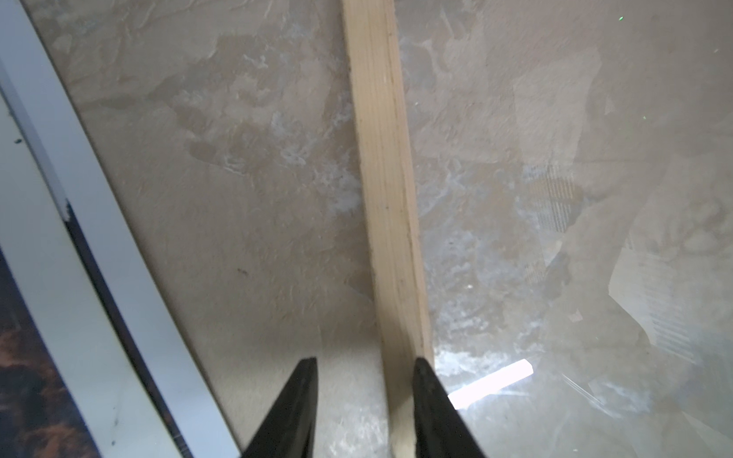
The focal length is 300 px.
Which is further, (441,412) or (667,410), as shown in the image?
(667,410)

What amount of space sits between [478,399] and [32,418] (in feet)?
0.568

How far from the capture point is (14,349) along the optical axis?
11.4 centimetres

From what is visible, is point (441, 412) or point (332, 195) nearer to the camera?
point (441, 412)

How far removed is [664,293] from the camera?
122 mm

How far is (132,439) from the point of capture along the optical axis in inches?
4.69

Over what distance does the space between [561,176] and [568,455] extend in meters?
0.104

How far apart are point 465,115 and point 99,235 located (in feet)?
0.489

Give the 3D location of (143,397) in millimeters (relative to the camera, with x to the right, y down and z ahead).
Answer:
(-87, 61, 118)

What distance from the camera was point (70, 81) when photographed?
11.0 cm

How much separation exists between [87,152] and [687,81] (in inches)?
9.34

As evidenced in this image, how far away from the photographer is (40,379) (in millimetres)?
116

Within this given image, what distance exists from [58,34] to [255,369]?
145mm

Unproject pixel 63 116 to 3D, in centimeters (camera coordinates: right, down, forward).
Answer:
(-11.8, -4.1, 11.0)

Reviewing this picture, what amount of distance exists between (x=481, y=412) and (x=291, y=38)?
0.157 meters

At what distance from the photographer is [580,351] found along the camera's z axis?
0.123m

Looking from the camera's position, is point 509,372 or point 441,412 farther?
point 509,372

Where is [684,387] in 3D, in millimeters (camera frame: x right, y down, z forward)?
(127, 59, 125)

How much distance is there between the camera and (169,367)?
118 millimetres

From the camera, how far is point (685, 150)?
0.385ft

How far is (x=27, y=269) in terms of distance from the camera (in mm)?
113
